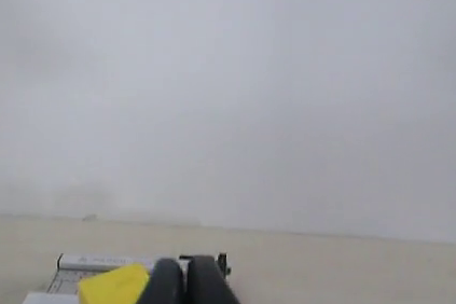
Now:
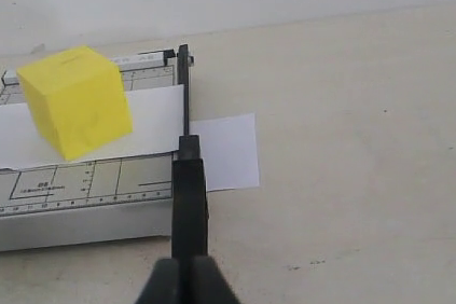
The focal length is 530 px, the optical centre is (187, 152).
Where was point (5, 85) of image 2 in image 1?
[59, 269]
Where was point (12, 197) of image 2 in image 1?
out of view
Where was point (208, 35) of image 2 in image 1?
[245, 231]
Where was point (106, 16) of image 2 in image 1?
[156, 202]
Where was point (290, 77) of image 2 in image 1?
[318, 301]
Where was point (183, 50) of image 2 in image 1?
[222, 260]
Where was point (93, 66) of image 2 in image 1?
hidden
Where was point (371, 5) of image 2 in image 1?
[399, 232]
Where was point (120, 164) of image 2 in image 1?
out of view
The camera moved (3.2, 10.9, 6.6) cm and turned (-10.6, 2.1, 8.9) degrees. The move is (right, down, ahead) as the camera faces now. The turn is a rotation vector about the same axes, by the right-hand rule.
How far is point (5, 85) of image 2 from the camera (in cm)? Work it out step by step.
Same point in image 1: (59, 269)
Lens distortion: small
Without the rotation = (59, 269) rotated by (10.6, -2.1, -8.9) degrees = (54, 189)
Parallax in y = 189 - 85 = 104 px
Pixels from centre = 189 - 152 = 37 px
Depth = (focal length * move down - pixels from centre * move ahead) / parallax = (530 * 10.9 - 37 * 6.6) / 104 = (5777 - 244.2) / 104 = 5532.8 / 104 = 53.2 cm
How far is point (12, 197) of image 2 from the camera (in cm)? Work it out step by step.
Same point in image 1: out of view, so can't triangulate
Depth ≈ 38.4 cm
